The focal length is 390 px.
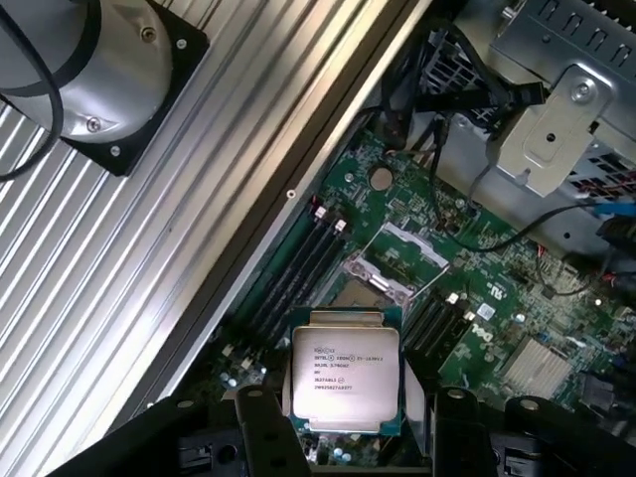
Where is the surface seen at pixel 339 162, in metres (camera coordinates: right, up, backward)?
(0.020, 0.072, -0.352)

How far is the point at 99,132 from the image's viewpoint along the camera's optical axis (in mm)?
353

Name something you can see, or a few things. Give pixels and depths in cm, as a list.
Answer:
- cpu [345,373]: 14.1 cm

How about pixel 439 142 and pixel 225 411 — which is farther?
pixel 439 142

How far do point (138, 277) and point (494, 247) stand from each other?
33.7 cm

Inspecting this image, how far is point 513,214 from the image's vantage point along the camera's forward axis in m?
0.358

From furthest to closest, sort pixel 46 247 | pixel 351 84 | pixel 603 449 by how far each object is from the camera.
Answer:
pixel 46 247
pixel 351 84
pixel 603 449

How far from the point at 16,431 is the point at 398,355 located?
45.4 cm

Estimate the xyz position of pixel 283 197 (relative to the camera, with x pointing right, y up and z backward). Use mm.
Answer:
(-17, 24, -202)

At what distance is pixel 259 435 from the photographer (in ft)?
0.271

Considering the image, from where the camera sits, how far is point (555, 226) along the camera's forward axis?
0.356 meters

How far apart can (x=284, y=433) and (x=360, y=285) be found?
0.885ft

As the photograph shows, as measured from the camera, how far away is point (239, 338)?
35.6 cm

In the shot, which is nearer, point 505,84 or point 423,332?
point 505,84

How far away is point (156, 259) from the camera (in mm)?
388

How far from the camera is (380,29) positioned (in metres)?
0.195

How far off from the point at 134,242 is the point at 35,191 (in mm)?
115

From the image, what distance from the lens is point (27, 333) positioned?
395 millimetres
